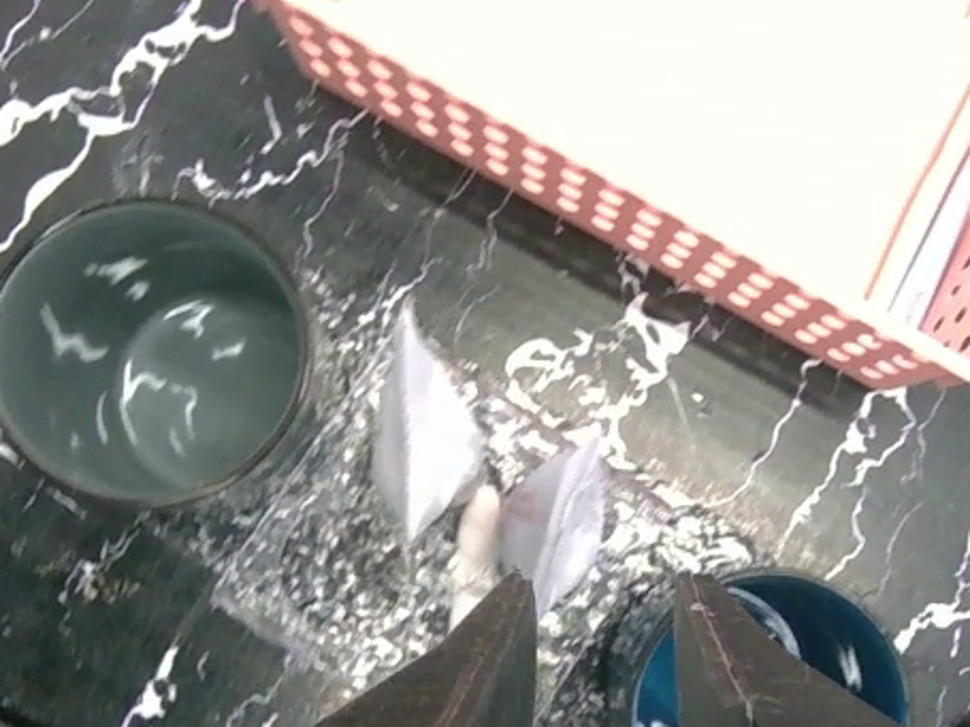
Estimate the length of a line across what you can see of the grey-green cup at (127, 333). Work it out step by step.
Physical span ≈ 8.6 cm
Endpoints: (22, 452), (229, 220)
Span in the image = √((229 − 22)² + (452 − 220)²) = 311 px
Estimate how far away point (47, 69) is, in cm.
34.8
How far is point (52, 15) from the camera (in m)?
0.35
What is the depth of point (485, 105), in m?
0.29
